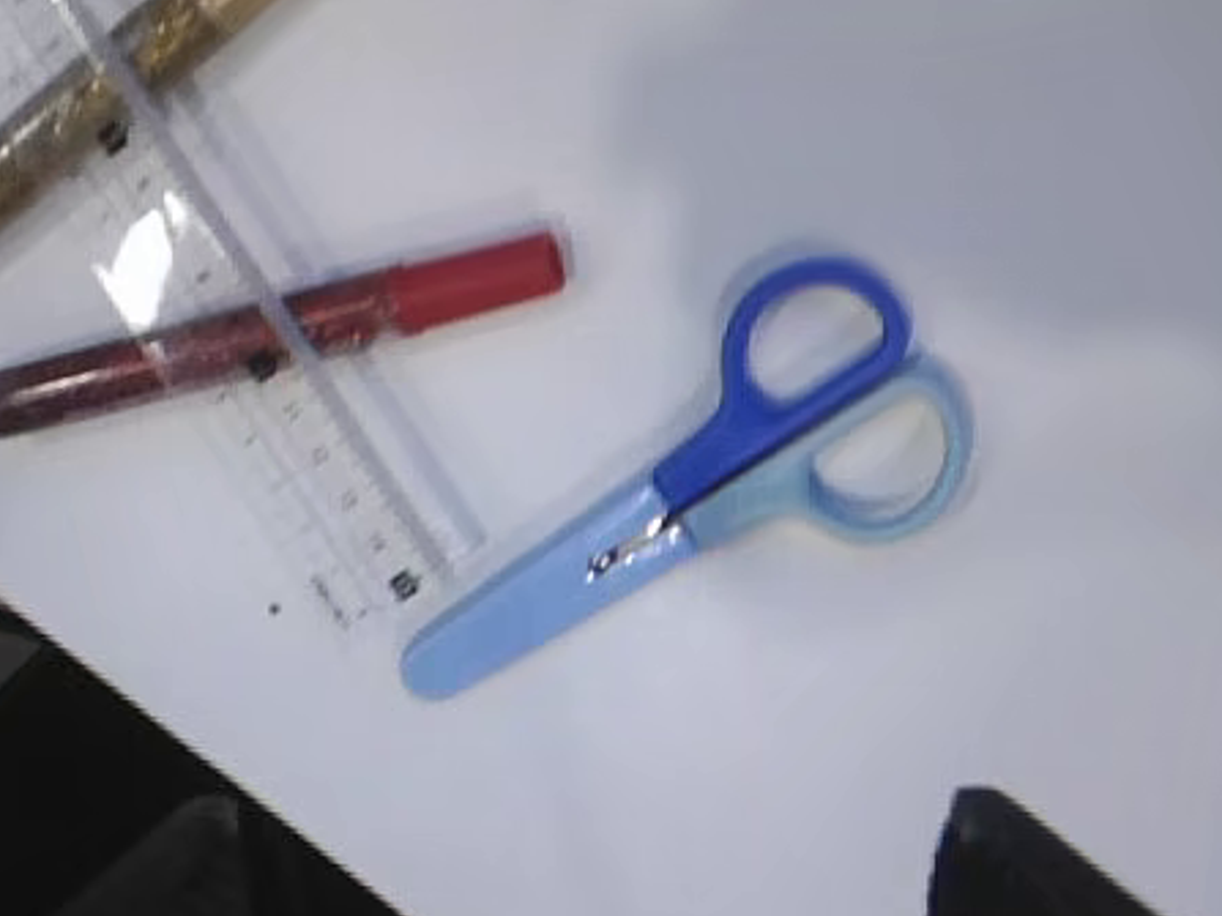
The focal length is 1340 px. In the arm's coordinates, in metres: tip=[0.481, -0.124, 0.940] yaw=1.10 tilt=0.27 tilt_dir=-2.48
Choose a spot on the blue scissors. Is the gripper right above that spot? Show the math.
Blue scissors: at (742, 471)
Going straight down, the gripper lands at: (748, 462)
Offset right in the picture ≈ -0.001 m
Offset up in the picture ≈ -0.002 m
Picture right, in the arm's axes = (cos(yaw), sin(yaw)) = (cos(1.10), sin(1.10)) = (0.454, 0.891)
Picture up, in the arm's axes = (-sin(yaw), cos(yaw)) = (-0.891, 0.454)
Move = offset right * picture right + offset up * picture up = -0.001 * (0.454, 0.891) + (-0.002) * (-0.891, 0.454) = (0.001, -0.002) m
Goal = tip + move = (0.481, -0.124) + (0.001, -0.002) = (0.482, -0.126) m
Distance to move = sqrt(0.001^2 + (-0.002)^2) = 0.002 m
Lined up (within 0.02 m)? 0.002 < 0.02, so yes
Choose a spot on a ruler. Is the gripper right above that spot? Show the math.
Ruler: at (359, 507)
Going straight down, the gripper lands at: (748, 462)
Offset right in the picture ≈ -0.080 m
Offset up in the picture ≈ -0.015 m
Picture right, in the arm's axes = (cos(yaw), sin(yaw)) = (cos(1.10), sin(1.10)) = (0.454, 0.891)
Picture up, in the arm's axes = (-sin(yaw), cos(yaw)) = (-0.891, 0.454)
Move = offset right * picture right + offset up * picture up = -0.080 * (0.454, 0.891) + (-0.015) * (-0.891, 0.454) = (-0.023, -0.078) m
Goal = tip + move = (0.481, -0.124) + (-0.023, -0.078) = (0.458, -0.202) m
Distance to move = sqrt((-0.023)^2 + (-0.078)^2) = 0.081 m
Lined up (within 0.02 m)? 0.081 >= 0.02, so no
